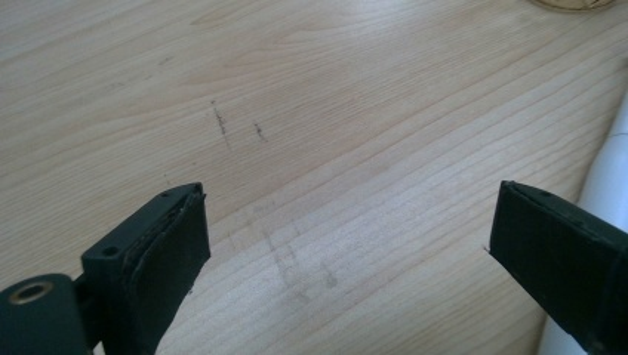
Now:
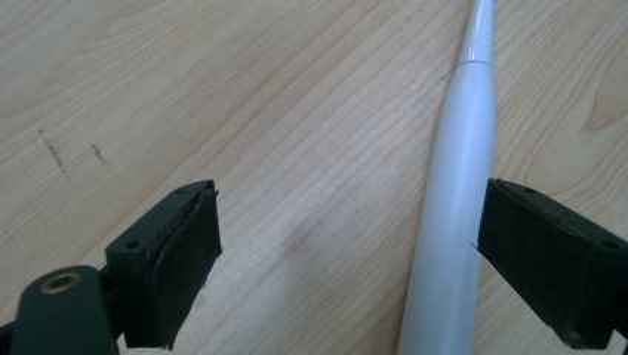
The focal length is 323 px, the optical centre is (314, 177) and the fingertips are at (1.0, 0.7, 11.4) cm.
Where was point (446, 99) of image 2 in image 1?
[597, 161]
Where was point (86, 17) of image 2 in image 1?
[270, 24]
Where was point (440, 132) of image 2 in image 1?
[589, 187]
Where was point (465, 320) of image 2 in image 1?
out of view
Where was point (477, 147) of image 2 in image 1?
out of view
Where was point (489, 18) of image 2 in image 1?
out of view
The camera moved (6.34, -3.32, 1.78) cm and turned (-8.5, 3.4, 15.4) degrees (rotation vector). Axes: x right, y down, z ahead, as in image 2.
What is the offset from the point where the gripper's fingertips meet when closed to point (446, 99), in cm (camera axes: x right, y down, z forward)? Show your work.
Same point in image 1: (597, 161)
Lens distortion: small
Corrected for the turn = (597, 161) rotated by (8.5, -3.4, -15.4) degrees = (554, 43)
Shift in x = 554 − 446 = 108 px
Pixels from centre = 554 − 314 = 240 px
Depth = (focal length × move right − pixels from centre × move ahead) ÷ shift = (323 × 6.34 − 240 × 1.78) ÷ 108 = (2047.82 − 427.2) ÷ 108 = 1620.62 ÷ 108 = 15.0 cm
Right of the camera = (x − centre x) × depth ÷ focal length = (446 − 314) × 15.0 ÷ 323 = 6.1 cm
Down from the camera = (y − centre y) × depth ÷ focal length = (99 − 177) × 15.0 ÷ 323 = -3.6 cm
Offset = (right, down, depth) − fingertips = (6.1, -3.6, 15.0) − (1.0, 0.7, 11.4) = (5.1, -4.3, 3.6) cm
Between the fingers? no
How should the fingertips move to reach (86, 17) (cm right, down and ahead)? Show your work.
Same point in image 1: (270, 24)
Lens distortion: small
Corrected for the turn = (270, 24) rotated by (8.5, -3.4, -15.4) degrees = (196, -19)
Shift in x = 196 − 86 = 110 px
Pixels from centre = 196 − 314 = -118 px
Depth = (focal length × move right − pixels from centre × move ahead) ÷ shift = (323 × 6.34 − (-118) × 1.78) ÷ 110 = (2047.82 − (-210.04)) ÷ 110 = 2257.86 ÷ 110 = 20.5 cm
Right of the camera ≈ -14.6 cm
Down from the camera ≈ -10.4 cm
Offset = (right, down, depth) − fingertips = (-14.6, -10.4, 20.5) − (1.0, 0.7, 11.4) = (-15.6, -11.1, 9.1) cm
Between the fingers? no
